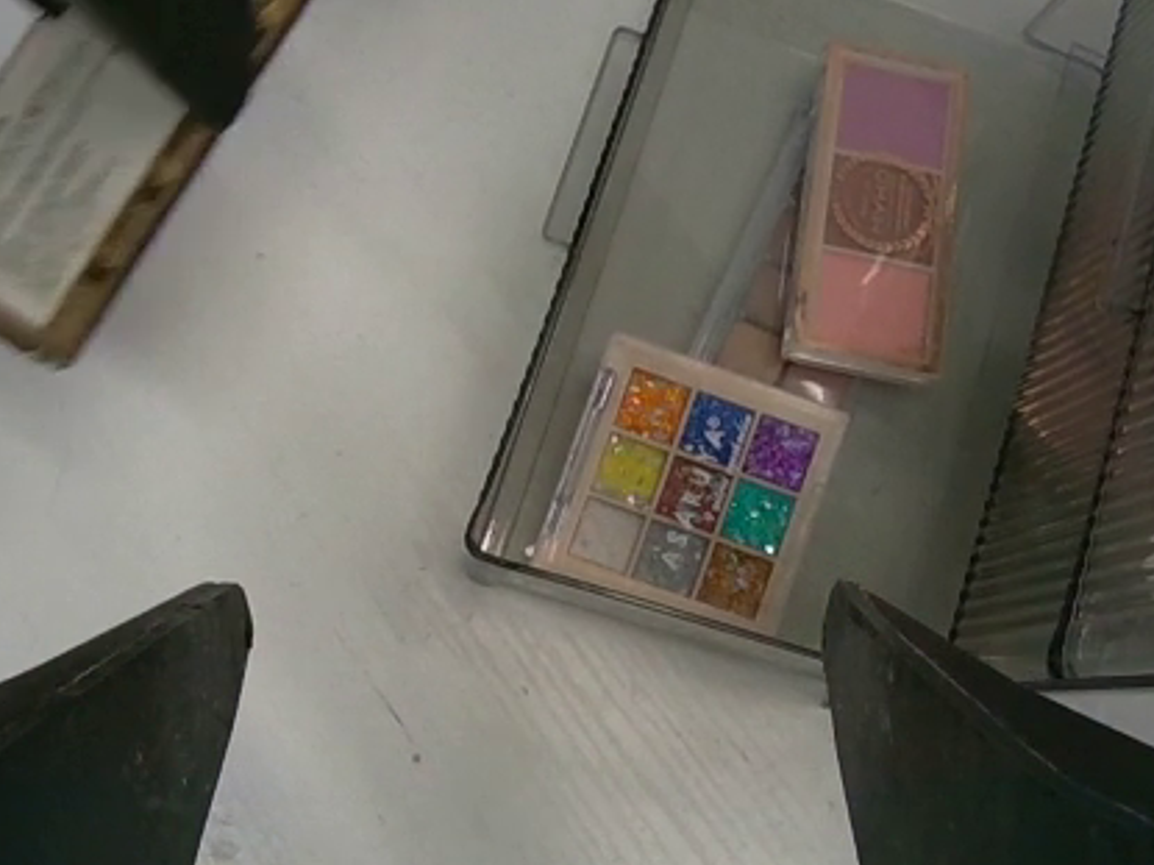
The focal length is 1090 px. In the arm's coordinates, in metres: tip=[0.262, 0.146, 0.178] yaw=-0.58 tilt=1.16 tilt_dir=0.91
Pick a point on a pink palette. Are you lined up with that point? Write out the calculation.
Pink palette: at (880, 215)
Spot straight below the gripper: (461, 702)
Gap right in the picture ≈ 0.118 m
Gap up in the picture ≈ 0.142 m
Picture right, in the arm's axes = (cos(yaw), sin(yaw)) = (cos(-0.58), sin(-0.58)) = (0.836, -0.548)
Picture up, in the arm's axes = (-sin(yaw), cos(yaw)) = (0.548, 0.836)
Move = gap right × picture right + gap up × picture up = 0.118 × (0.836, -0.548) + 0.142 × (0.548, 0.836) = (0.176, 0.054) m
Goal = tip + move = (0.262, 0.146) + (0.176, 0.054) = (0.438, 0.200) m
Length of the move = √(0.176² + 0.054²) = 0.184 m
Lined up (within 0.02 m)? 0.184 ≥ 0.02, so no
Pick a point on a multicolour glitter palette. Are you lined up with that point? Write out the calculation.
Multicolour glitter palette: at (691, 474)
Spot straight below the gripper: (461, 702)
Gap right in the picture ≈ 0.060 m
Gap up in the picture ≈ 0.061 m
Picture right, in the arm's axes = (cos(yaw), sin(yaw)) = (cos(-0.58), sin(-0.58)) = (0.836, -0.548)
Picture up, in the arm's axes = (-sin(yaw), cos(yaw)) = (0.548, 0.836)
Move = gap right × picture right + gap up × picture up = 0.060 × (0.836, -0.548) + 0.061 × (0.548, 0.836) = (0.084, 0.018) m
Goal = tip + move = (0.262, 0.146) + (0.084, 0.018) = (0.346, 0.164) m
Length of the move = √(0.084² + 0.018²) = 0.086 m
Lined up (within 0.02 m)? 0.086 ≥ 0.02, so no
